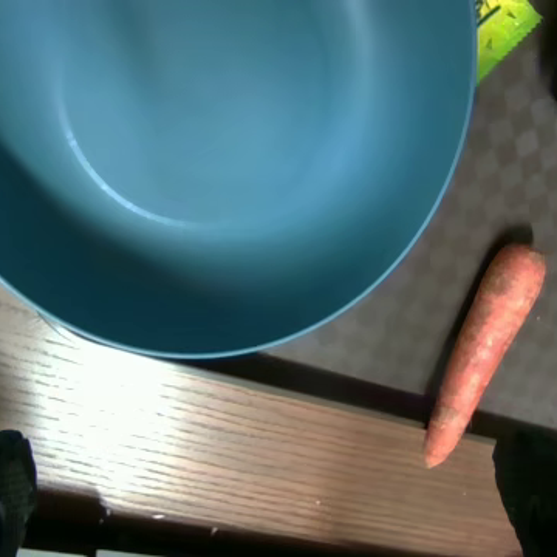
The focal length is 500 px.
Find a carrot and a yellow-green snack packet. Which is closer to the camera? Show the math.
Carrot: at (509, 288), depth ≈ 26.1 cm
Yellow-green snack packet: at (502, 22), depth ≈ 22.6 cm
Compare the depths: 22.6 < 26.1
Closer: yellow-green snack packet
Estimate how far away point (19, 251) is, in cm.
17.9
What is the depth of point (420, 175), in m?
0.216
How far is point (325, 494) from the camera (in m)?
0.320
